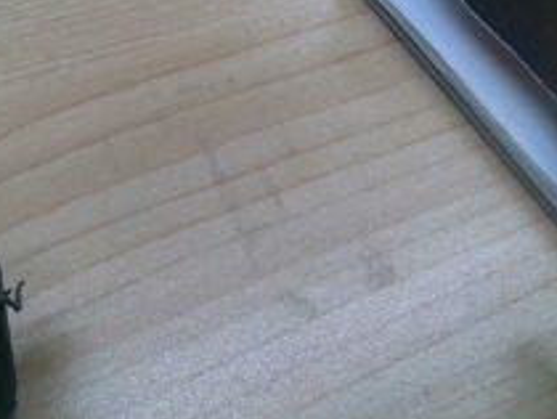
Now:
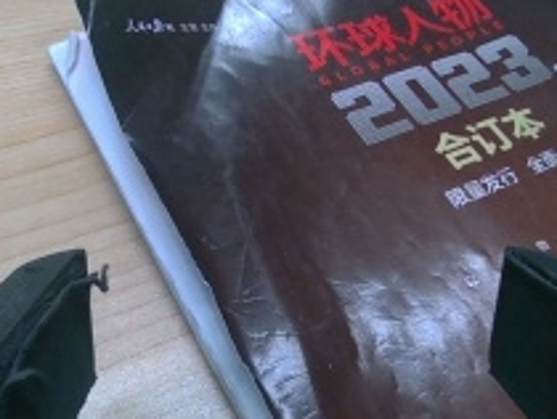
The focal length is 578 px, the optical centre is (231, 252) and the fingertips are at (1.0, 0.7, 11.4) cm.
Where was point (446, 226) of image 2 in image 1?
out of view
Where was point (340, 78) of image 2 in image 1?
out of view
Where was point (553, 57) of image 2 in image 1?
out of view
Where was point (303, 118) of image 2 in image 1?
out of view
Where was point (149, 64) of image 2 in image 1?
out of view
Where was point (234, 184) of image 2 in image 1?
out of view
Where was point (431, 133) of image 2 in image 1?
out of view
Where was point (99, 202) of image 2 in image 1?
[420, 103]
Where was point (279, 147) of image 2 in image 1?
out of view
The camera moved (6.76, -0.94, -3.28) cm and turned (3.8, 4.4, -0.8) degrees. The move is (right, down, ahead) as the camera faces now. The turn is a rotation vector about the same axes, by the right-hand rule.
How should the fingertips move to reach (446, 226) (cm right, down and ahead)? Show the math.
Match in image 1: out of view, so can't triangulate
Estimated depth ≈ 15.6 cm
Right of the camera = (x − centre x) × depth / focal length = (446 − 231) × 15.6 / 578 = 5.8 cm
Down from the camera = (y − centre y) × depth / focal length = (226 − 252) × 15.6 / 578 = -0.7 cm
From the fingertips = (right, down, depth) − fingertips = (5.8, -0.7, 15.6) − (1.0, 0.7, 11.4) = (4.8, -1.4, 4.2) cm
Is that point where the fingertips would close? no
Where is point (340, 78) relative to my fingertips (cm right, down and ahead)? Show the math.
Match in image 1: out of view, so can't triangulate
Estimated depth ≈ 18.1 cm
Right of the camera = (x − centre x) × depth / focal length = (340 − 231) × 18.1 / 578 = 3.4 cm
Down from the camera = (y − centre y) × depth / focal length = (78 − 252) × 18.1 / 578 = -5.4 cm
From the fingertips = (right, down, depth) − fingertips = (3.4, -5.4, 18.1) − (1.0, 0.7, 11.4) = (2.4, -6.1, 6.7) cm
Is that point where the fingertips would close? no
